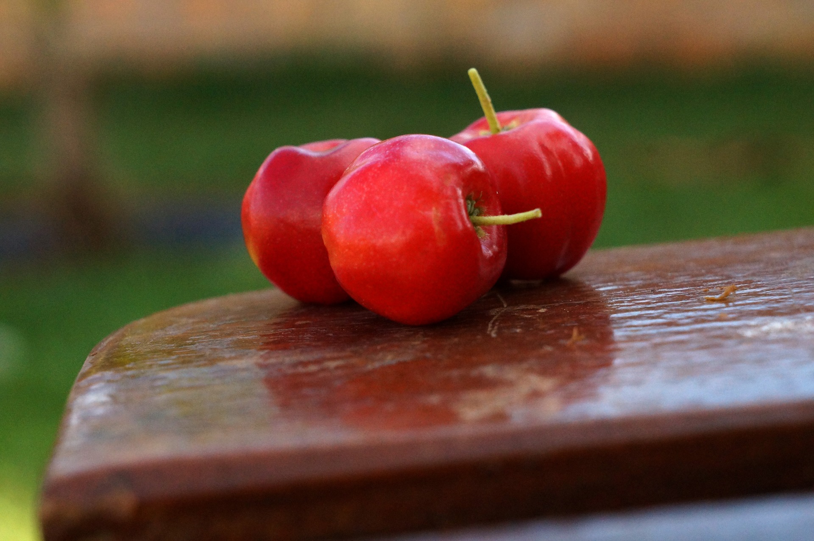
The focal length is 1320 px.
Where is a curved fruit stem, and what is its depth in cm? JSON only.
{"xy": [505, 218], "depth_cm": 15.0}
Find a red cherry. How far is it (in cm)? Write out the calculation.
Pixel: (539, 183)
Edge pixels: (473, 68), (572, 265)
Size in the image = √((572 - 473)² + (265 - 68)²) = 220 px
Real size ≈ 2.8 cm
Depth = focal length × real size / size in the image = 1320 × 2.8 / 220 = 16.8 cm
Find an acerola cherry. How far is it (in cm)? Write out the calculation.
Pixel: (415, 228)
Edge pixels: (402, 135), (428, 323)
Size in the image = √((428 - 402)² + (323 - 135)²) = 190 px
Real size ≈ 2.1 cm
Depth = focal length × real size / size in the image = 1320 × 2.1 / 190 = 14.6 cm
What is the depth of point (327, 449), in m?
0.11
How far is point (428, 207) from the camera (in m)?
0.15
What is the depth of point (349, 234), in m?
0.15
